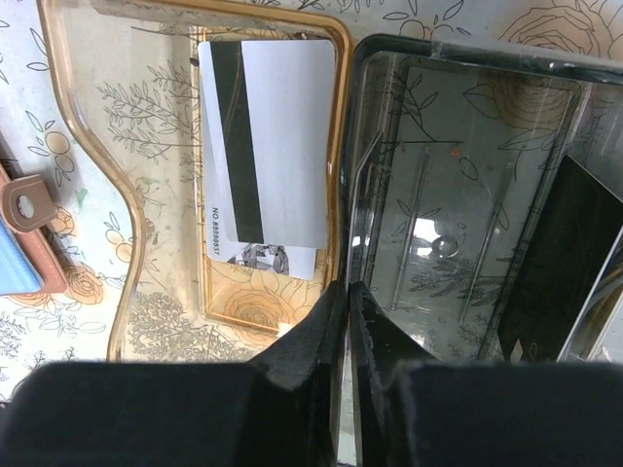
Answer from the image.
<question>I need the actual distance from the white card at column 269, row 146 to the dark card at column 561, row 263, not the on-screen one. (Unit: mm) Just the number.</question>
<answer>119</answer>
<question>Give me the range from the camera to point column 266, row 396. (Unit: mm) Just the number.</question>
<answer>34</answer>
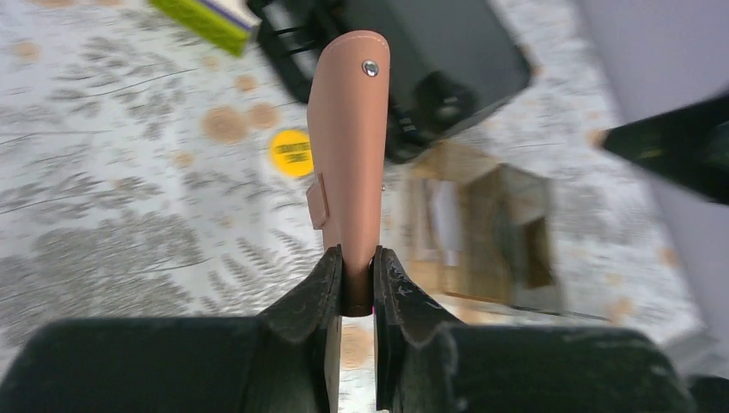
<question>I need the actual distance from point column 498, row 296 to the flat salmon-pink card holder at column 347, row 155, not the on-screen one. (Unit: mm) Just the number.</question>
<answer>358</answer>
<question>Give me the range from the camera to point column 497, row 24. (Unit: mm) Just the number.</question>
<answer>431</answer>
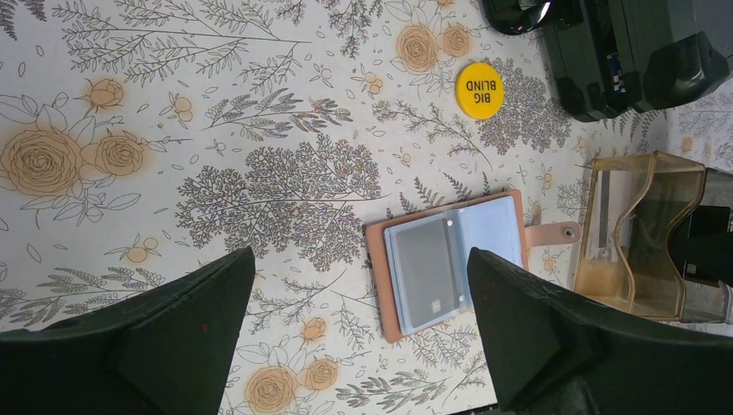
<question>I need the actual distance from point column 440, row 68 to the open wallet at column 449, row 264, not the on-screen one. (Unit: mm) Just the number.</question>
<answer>171</answer>
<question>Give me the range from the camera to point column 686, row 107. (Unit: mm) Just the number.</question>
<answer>456</answer>
